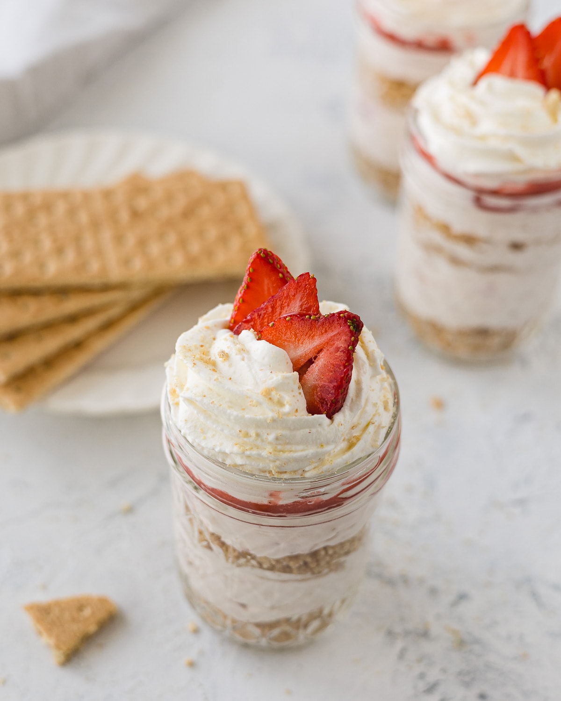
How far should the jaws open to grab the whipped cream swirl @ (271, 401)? 2.6 in
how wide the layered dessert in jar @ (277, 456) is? 2.7 in
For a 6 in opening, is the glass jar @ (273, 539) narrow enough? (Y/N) Y
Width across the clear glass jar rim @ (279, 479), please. 2.5 in
